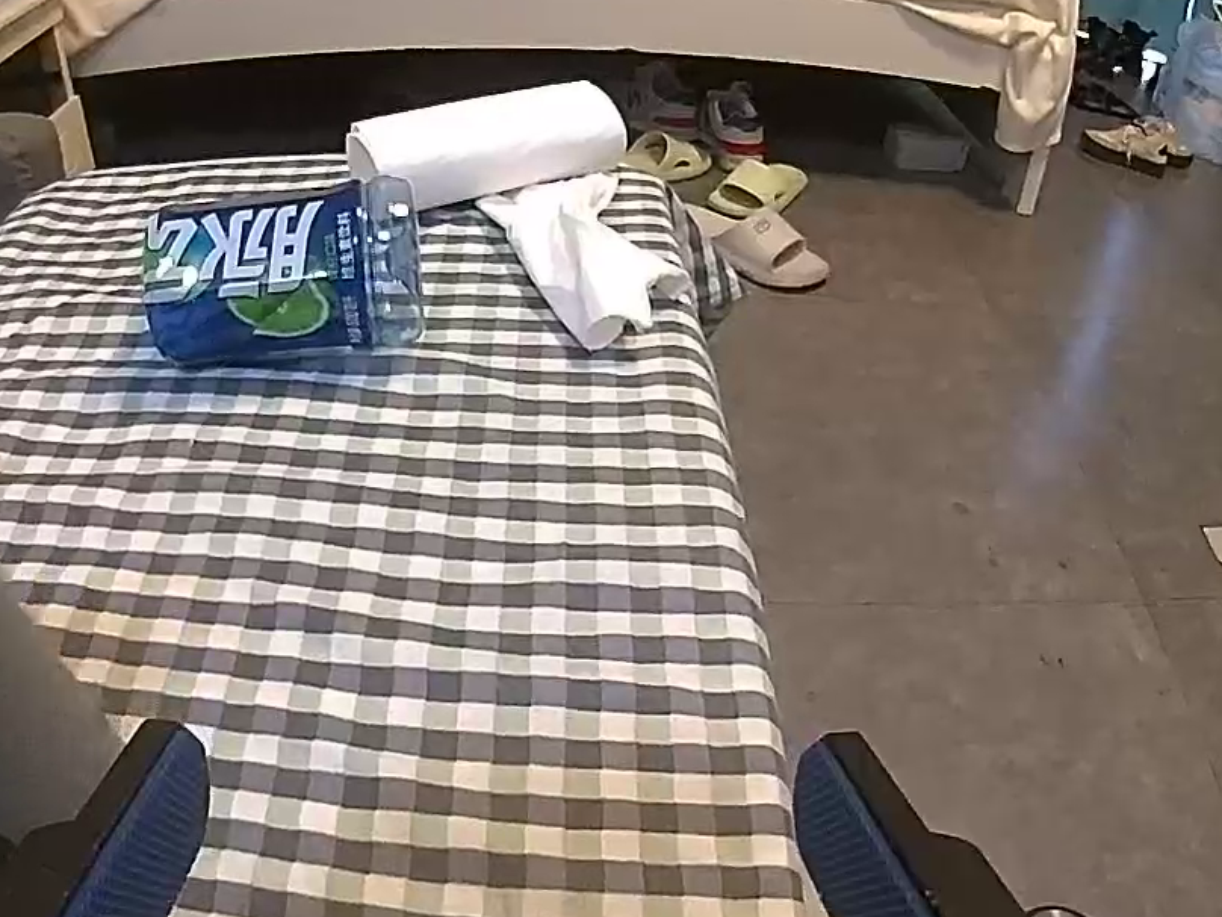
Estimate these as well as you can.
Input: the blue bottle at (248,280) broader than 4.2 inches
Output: No
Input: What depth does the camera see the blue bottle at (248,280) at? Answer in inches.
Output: 13.5 inches
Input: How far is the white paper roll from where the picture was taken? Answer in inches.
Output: 17.9 inches
